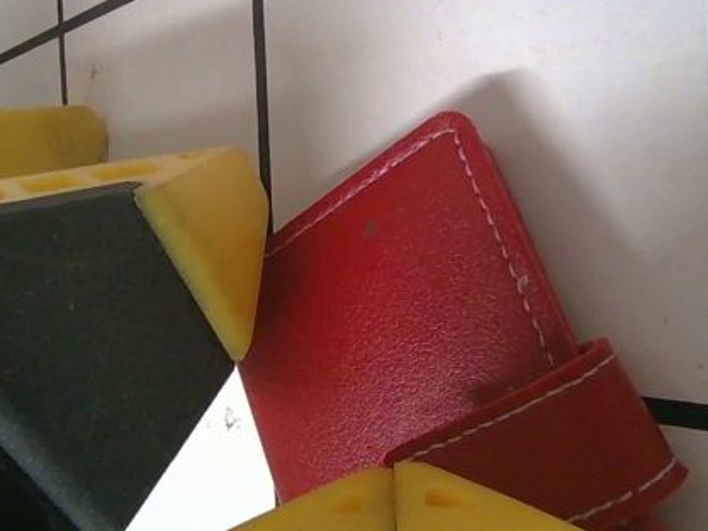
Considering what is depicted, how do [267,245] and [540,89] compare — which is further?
[267,245]

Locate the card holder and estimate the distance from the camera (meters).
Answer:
(406, 309), 0.117 meters

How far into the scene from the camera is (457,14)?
12.1cm

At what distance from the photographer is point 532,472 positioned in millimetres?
94

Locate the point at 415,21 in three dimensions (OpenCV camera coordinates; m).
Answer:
(0.012, -0.047, 0.127)

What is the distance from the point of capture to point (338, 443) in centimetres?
12.9

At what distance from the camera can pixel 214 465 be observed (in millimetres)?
182

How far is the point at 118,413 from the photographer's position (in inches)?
4.09

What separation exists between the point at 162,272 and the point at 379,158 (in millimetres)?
42

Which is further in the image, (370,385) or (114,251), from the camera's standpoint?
(370,385)

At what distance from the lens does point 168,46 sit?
0.599ft

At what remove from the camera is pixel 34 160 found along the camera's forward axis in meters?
0.199

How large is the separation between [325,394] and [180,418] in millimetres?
30

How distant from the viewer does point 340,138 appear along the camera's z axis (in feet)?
0.467

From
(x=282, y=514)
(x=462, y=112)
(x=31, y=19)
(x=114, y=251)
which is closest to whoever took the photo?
(x=282, y=514)

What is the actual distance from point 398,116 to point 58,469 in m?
0.085

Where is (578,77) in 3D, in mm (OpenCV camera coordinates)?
(36, -30, 107)

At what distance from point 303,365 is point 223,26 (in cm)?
8.9
